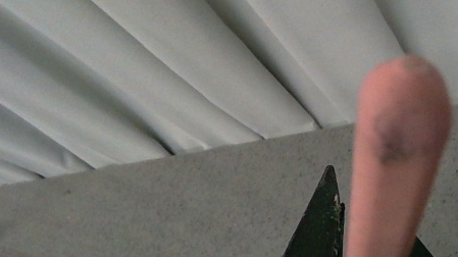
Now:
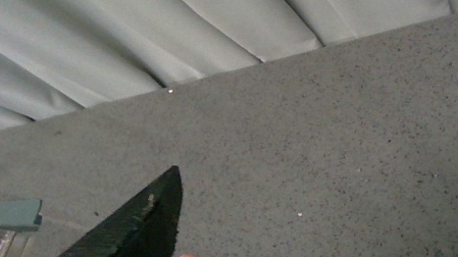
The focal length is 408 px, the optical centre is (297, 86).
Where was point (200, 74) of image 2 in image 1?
[206, 146]
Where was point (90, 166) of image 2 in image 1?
[98, 228]
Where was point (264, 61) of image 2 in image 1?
[266, 138]
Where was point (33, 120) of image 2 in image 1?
[42, 177]
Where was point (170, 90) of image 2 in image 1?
[178, 158]
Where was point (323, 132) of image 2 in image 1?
hidden
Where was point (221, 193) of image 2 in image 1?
out of view
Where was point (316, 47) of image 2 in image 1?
[314, 129]
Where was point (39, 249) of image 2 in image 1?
out of view
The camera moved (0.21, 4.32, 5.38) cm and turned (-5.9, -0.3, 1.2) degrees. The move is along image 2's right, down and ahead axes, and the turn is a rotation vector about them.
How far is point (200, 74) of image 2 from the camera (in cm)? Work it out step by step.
In image 1: (206, 146)
Lens distortion: small
Corrected for the turn = (206, 146) rotated by (5.9, 0.3, -1.2) degrees = (210, 105)
Shift in y = 105 − 74 = 31 px
Pixels from centre = 105 − 86 = 19 px
Depth = (focal length × move down − pixels from centre × move ahead) ÷ shift = (408 × 4.32 − 19 × 5.38) ÷ 31 = (1762.56 − 102.22) ÷ 31 = 1660.34 ÷ 31 = 53.6 cm
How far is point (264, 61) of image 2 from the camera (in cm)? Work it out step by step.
In image 1: (266, 138)
Lens distortion: small
Corrected for the turn = (266, 138) rotated by (5.9, 0.3, -1.2) degrees = (269, 96)
Shift in y = 96 − 61 = 35 px
Pixels from centre = 96 − 86 = 10 px
Depth = (focal length × move down − pixels from centre × move ahead) ÷ shift = (408 × 4.32 − 10 × 5.38) ÷ 35 = (1762.56 − 53.8) ÷ 35 = 1708.76 ÷ 35 = 48.8 cm
